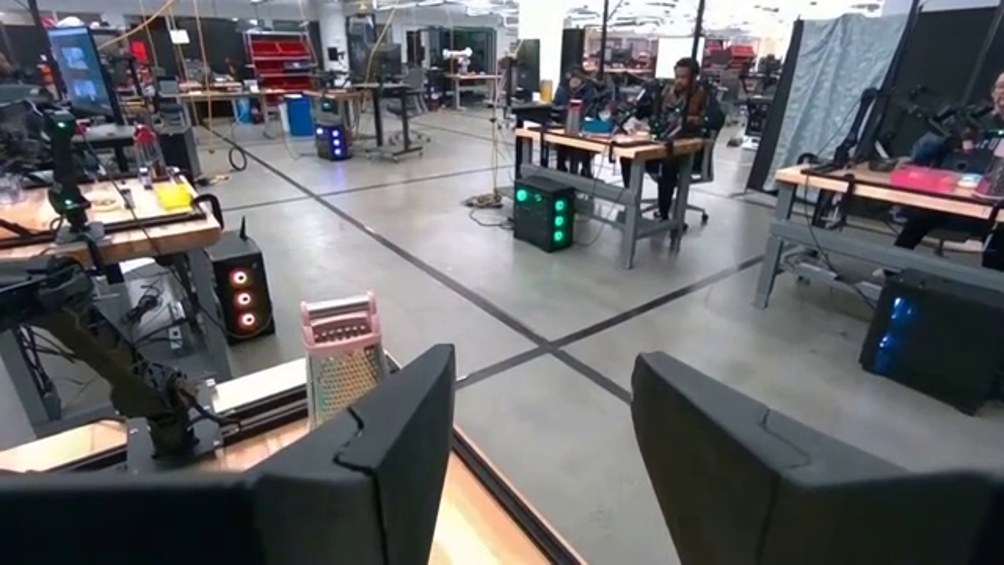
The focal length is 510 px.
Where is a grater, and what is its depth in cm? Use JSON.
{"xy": [347, 360], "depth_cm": 77.1}
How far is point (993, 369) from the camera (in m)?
2.141
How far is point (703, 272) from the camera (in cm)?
357.0
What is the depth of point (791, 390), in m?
2.386
